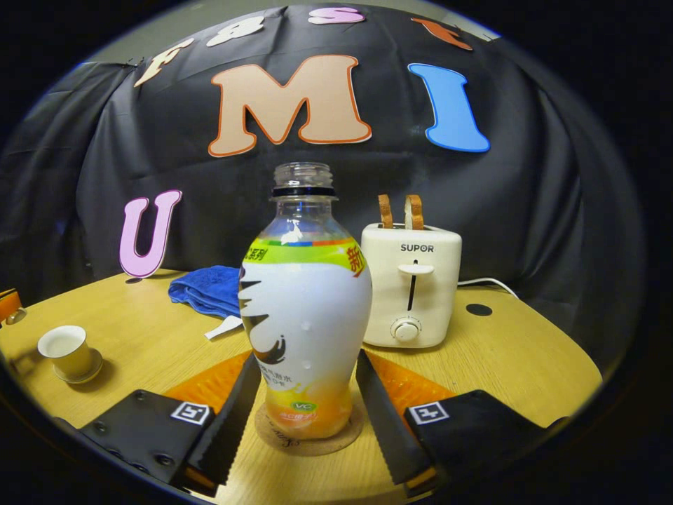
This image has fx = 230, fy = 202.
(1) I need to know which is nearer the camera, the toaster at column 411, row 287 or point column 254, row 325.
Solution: Point column 254, row 325.
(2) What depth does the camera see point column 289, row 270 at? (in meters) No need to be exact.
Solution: 0.08 m.
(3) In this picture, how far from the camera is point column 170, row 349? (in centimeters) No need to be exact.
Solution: 22 cm.
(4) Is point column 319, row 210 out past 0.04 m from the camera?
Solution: Yes.
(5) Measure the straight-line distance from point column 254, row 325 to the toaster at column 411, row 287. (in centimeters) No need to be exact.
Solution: 20 cm.
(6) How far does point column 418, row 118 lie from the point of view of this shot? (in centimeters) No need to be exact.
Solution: 45 cm.
